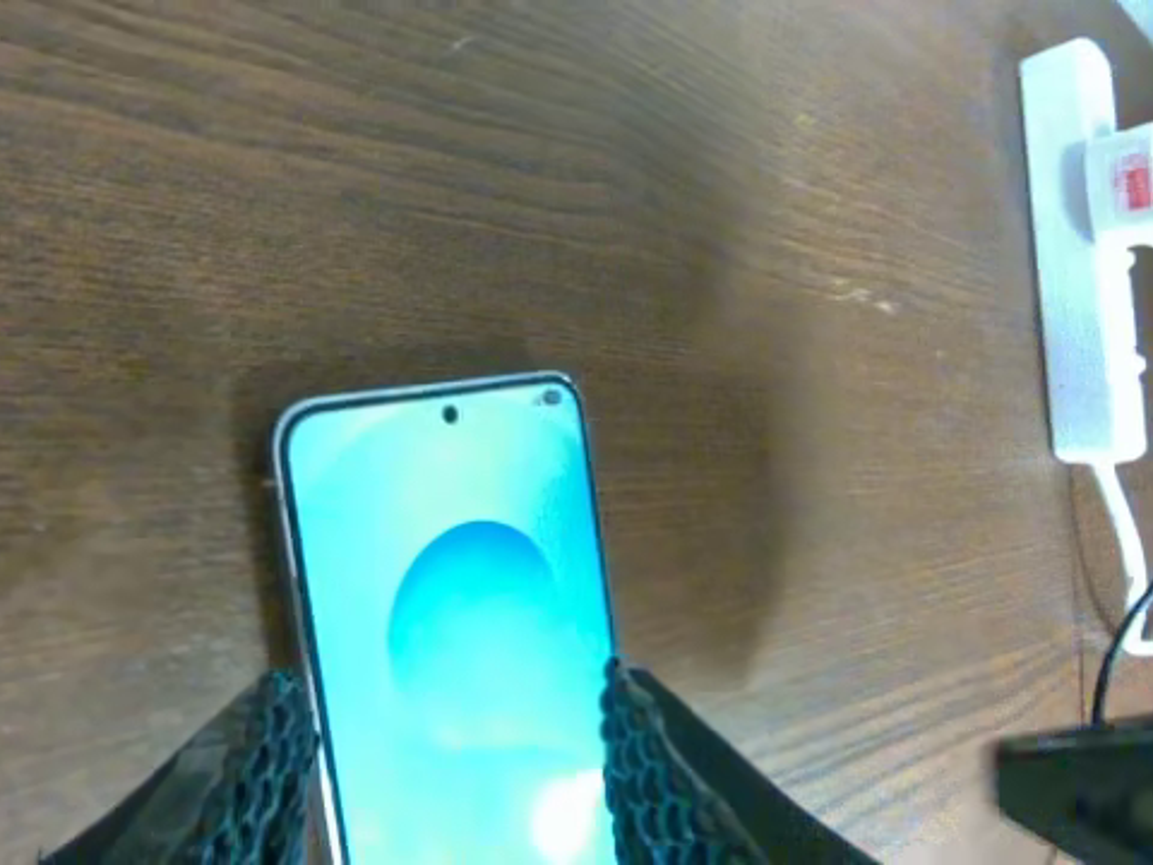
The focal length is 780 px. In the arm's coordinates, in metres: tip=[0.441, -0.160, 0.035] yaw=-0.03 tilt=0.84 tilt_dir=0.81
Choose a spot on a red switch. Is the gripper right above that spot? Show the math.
Red switch: at (1134, 179)
Going straight down, the gripper lands at: (311, 664)
Error right in the picture ≈ 0.373 m
Error up in the picture ≈ 0.180 m
Picture right, in the arm's axes = (cos(yaw), sin(yaw)) = (cos(-0.03), sin(-0.03)) = (1.000, -0.030)
Picture up, in the arm's axes = (-sin(yaw), cos(yaw)) = (0.030, 1.000)
Move = error right × picture right + error up × picture up = 0.373 × (1.000, -0.030) + 0.180 × (0.030, 1.000) = (0.378, 0.169) m
Goal = tip + move = (0.441, -0.160) + (0.378, 0.169) = (0.819, 0.009) m
Length of the move = √(0.378² + 0.169²) = 0.414 m
Lined up (within 0.02 m)? 0.414 ≥ 0.02, so no
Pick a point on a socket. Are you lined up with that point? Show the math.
Socket: at (1086, 241)
Going straight down, the gripper lands at: (311, 664)
Error right in the picture ≈ 0.388 m
Error up in the picture ≈ 0.162 m
Picture right, in the arm's axes = (cos(yaw), sin(yaw)) = (cos(-0.03), sin(-0.03)) = (1.000, -0.030)
Picture up, in the arm's axes = (-sin(yaw), cos(yaw)) = (0.030, 1.000)
Move = error right × picture right + error up × picture up = 0.388 × (1.000, -0.030) + 0.162 × (0.030, 1.000) = (0.393, 0.150) m
Goal = tip + move = (0.441, -0.160) + (0.393, 0.150) = (0.834, -0.010) m
Length of the move = √(0.393² + 0.150²) = 0.421 m
Lined up (within 0.02 m)? 0.421 ≥ 0.02, so no
